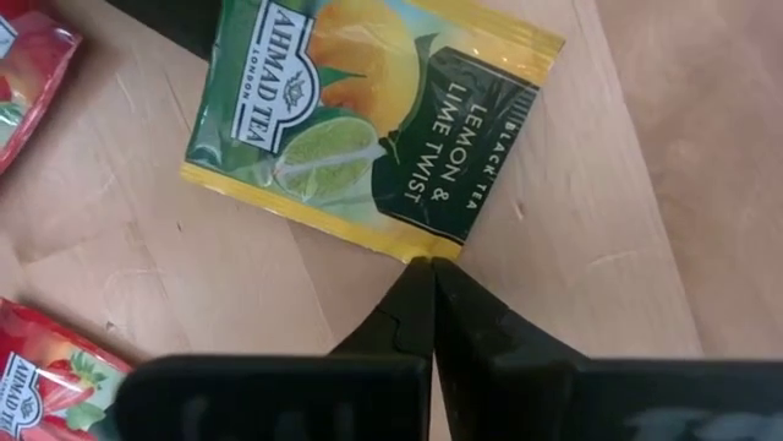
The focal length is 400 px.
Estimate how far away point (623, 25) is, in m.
0.088
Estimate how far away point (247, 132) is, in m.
0.091
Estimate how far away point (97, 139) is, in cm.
11.2
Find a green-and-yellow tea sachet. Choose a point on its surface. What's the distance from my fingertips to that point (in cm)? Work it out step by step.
Where the fingertips would meet: pixel (428, 286), depth ≈ 10.9 cm
Green-and-yellow tea sachet: pixel (371, 93), depth ≈ 8.9 cm
Forward = object depth - fingertip depth = 8.9 - 10.9 = -2.0 cm
Right of the fingertips ≈ -1.5 cm
Down from the fingertips ≈ -4.6 cm
Straight-line distance = √(forward² + right² + down²) = √((-2.0)² + (-1.5)² + (-4.6)²) = 5.2 cm
